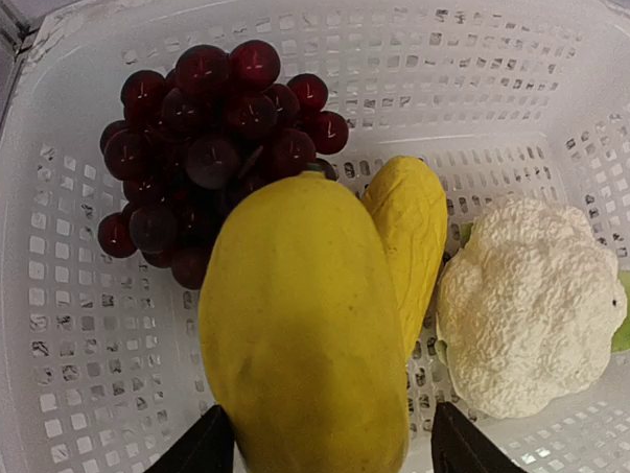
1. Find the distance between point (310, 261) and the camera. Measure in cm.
9 centimetres.
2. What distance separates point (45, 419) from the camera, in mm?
91 millimetres.
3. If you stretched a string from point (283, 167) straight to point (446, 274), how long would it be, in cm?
9 centimetres.
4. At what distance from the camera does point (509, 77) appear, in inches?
7 inches.
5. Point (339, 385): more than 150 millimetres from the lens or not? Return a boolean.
False
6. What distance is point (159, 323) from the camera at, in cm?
19 centimetres.
